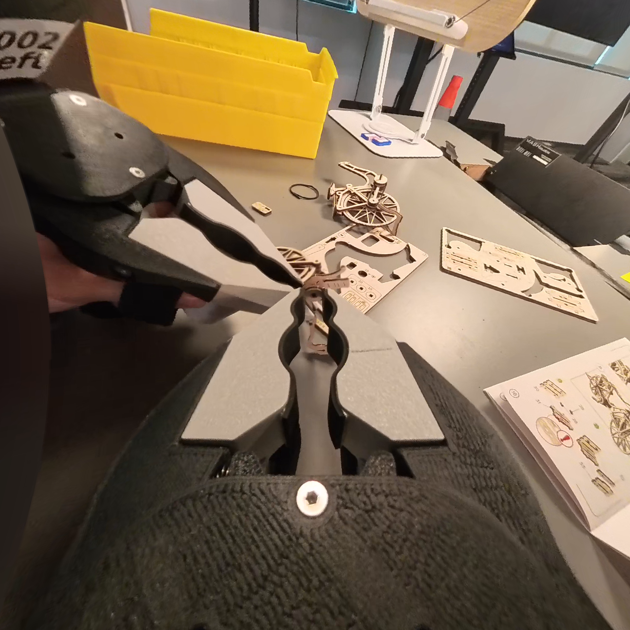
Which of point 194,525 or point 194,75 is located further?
point 194,75

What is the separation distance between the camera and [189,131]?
37.0cm

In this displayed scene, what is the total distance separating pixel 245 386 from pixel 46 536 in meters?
0.13

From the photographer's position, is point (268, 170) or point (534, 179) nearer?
point (268, 170)

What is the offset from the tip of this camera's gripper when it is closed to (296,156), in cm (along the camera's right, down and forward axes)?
(-2.8, -22.8, 24.9)

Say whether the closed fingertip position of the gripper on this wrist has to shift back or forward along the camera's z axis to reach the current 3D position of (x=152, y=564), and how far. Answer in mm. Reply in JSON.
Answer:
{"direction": "back", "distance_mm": 111}

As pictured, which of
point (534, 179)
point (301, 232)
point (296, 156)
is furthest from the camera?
point (534, 179)

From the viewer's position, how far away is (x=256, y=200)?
1.017 feet

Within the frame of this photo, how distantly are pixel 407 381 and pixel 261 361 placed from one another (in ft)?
0.15

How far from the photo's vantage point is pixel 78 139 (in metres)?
0.11

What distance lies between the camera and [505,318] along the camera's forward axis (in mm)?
255

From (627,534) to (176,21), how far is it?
2.463 feet

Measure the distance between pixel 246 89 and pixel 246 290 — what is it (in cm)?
33.8

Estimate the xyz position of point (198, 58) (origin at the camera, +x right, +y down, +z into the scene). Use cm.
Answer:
(-13.5, -29.6, 30.6)

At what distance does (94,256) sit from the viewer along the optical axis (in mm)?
99

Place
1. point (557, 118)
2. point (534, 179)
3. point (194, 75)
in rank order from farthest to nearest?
point (557, 118) → point (534, 179) → point (194, 75)

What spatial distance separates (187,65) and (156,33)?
218 millimetres

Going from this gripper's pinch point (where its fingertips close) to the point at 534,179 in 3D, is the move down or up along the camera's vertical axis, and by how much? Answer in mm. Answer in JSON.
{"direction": "up", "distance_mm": 233}

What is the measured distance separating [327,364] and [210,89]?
14.66 inches

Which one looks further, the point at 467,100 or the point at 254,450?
the point at 467,100

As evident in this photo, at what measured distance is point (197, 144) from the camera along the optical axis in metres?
0.38

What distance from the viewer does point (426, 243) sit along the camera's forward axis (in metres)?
0.31

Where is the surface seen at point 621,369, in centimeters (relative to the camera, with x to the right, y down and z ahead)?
(25.1, 4.5, 21.6)

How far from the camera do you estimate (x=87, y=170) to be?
10.6 centimetres

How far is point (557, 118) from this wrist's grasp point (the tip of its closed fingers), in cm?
494.3

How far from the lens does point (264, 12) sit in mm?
1954

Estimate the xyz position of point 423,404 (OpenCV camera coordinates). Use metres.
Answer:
(0.030, 0.025, 0.073)
